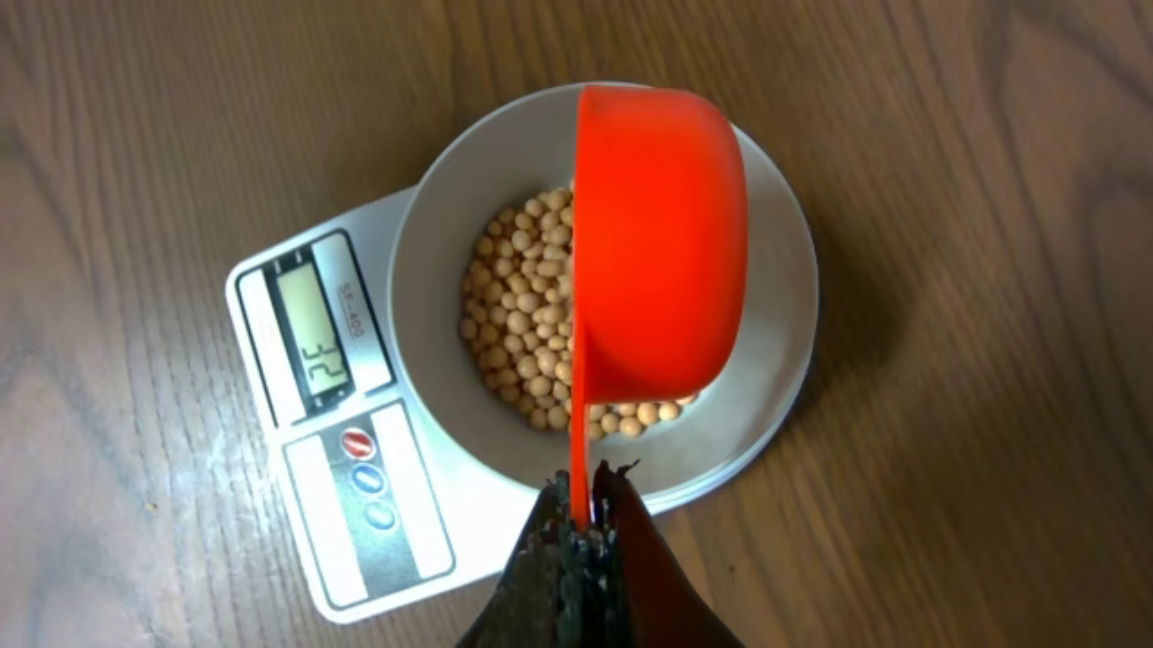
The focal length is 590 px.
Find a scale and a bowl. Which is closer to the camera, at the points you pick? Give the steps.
Scale: pixel (406, 515), depth ~ 22.1 cm
Bowl: pixel (507, 161), depth ~ 18.1 cm
Comparison: 18.1 < 22.1
Closer: bowl
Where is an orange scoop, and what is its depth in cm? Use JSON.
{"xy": [662, 198], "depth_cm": 9.5}
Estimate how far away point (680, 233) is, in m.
0.094
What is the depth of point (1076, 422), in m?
0.226
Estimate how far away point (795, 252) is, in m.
0.161
